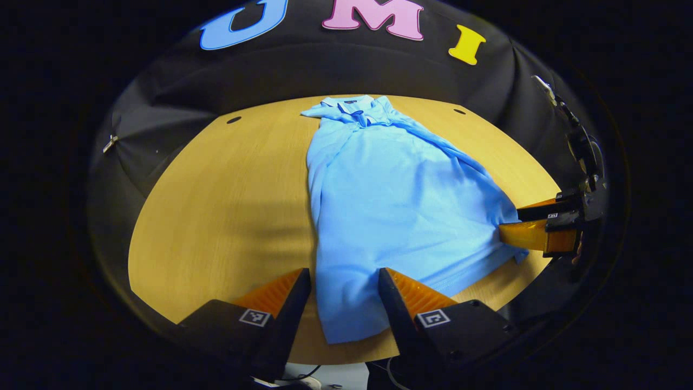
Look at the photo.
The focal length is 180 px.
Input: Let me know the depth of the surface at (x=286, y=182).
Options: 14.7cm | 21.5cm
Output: 21.5cm
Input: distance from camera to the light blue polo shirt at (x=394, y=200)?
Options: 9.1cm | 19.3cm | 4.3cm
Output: 19.3cm
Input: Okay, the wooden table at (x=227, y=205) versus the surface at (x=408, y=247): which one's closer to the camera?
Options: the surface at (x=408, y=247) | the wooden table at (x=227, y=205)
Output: the surface at (x=408, y=247)
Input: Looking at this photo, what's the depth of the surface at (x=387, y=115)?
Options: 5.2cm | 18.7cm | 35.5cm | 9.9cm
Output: 35.5cm
